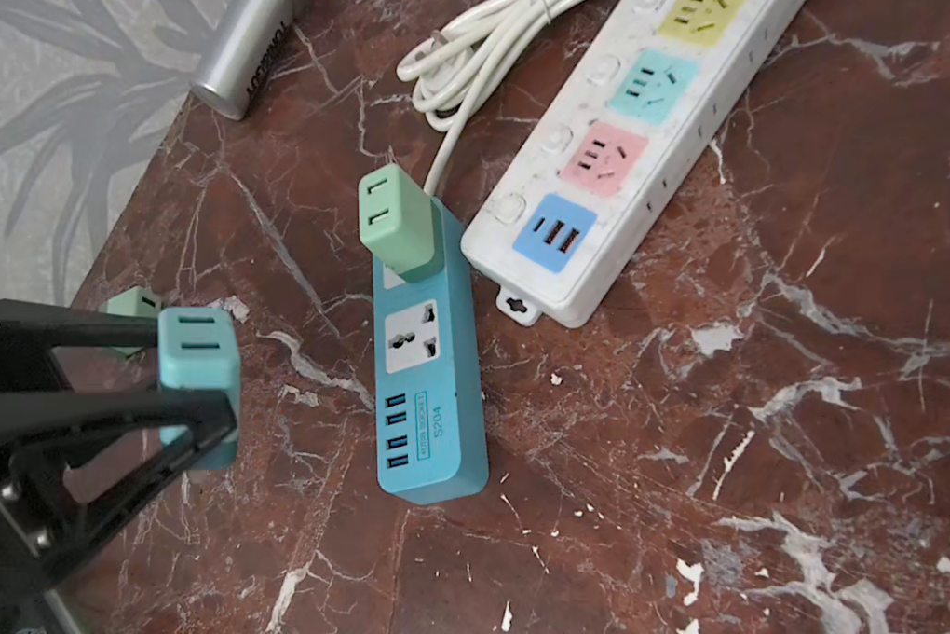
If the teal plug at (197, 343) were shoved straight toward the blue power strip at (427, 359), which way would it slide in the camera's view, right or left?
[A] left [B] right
B
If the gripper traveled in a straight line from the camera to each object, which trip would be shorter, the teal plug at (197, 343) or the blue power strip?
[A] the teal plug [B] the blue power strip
A
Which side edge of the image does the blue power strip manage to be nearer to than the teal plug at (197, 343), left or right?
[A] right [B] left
A
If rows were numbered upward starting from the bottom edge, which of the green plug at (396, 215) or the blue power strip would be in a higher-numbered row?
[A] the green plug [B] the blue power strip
A
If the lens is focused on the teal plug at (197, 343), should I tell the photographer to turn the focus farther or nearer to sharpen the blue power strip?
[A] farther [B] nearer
A
